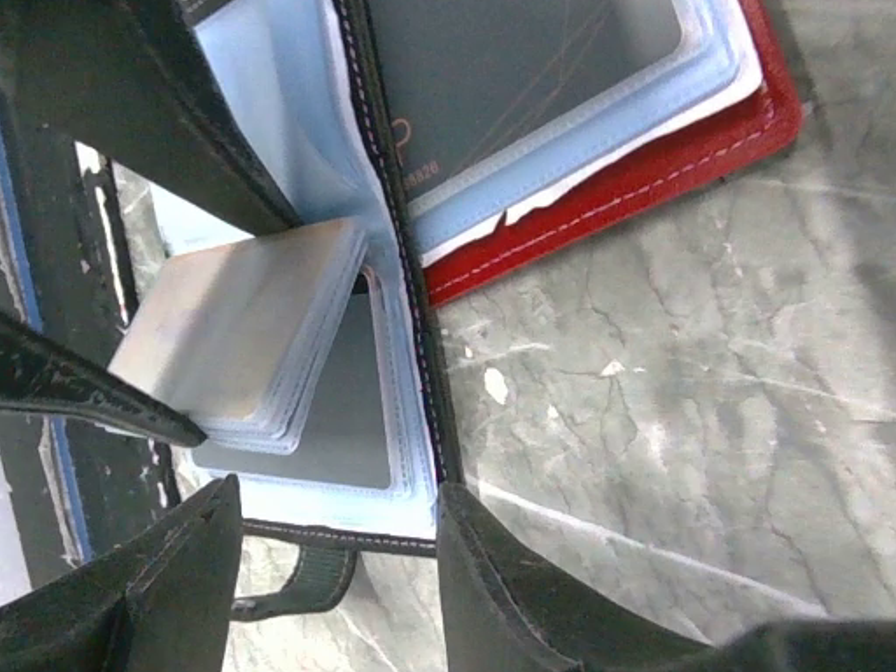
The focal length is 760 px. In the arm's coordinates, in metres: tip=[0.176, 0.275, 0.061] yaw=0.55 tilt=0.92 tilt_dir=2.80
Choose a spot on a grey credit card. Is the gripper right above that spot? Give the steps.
Grey credit card: at (501, 56)
Where the gripper would land: (465, 450)
Gap right in the picture ≈ 0.013 m
Gap up in the picture ≈ 0.086 m
Picture right, in the arm's axes = (cos(yaw), sin(yaw)) = (cos(0.55), sin(0.55)) = (0.853, 0.523)
Picture up, in the arm's axes = (-sin(yaw), cos(yaw)) = (-0.523, 0.853)
Move = gap right × picture right + gap up × picture up = 0.013 × (0.853, 0.523) + 0.086 × (-0.523, 0.853) = (-0.034, 0.080) m
Target = tip + move = (0.176, 0.275) + (-0.034, 0.080) = (0.142, 0.355) m
Distance to move = √((-0.034)² + 0.080²) = 0.087 m
Lined up (within 0.02 m)? 0.087 ≥ 0.02, so no
